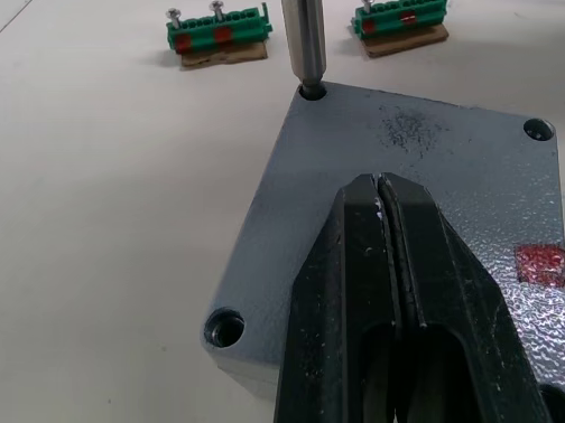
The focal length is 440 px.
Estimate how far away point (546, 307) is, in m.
0.09
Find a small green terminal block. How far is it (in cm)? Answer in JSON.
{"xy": [417, 11], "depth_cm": 21.1}
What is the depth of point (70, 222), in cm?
15.4
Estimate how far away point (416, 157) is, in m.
0.11
